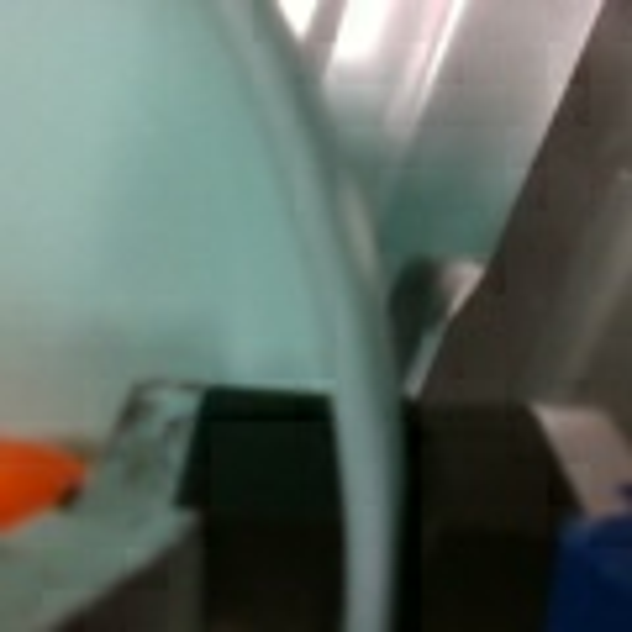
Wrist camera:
Tell me the distance between the camera and pixel (587, 318).
a. 20.0 cm b. 3.6 cm c. 6.4 cm d. 11.3 cm

a. 20.0 cm

Give me the range from the camera to pixel (613, 318).
a. 19.8 cm b. 14.1 cm c. 39.2 cm d. 27.9 cm

a. 19.8 cm

What's the depth of pixel (613, 355) in this frame?
a. 19.9 cm b. 9.3 cm

a. 19.9 cm

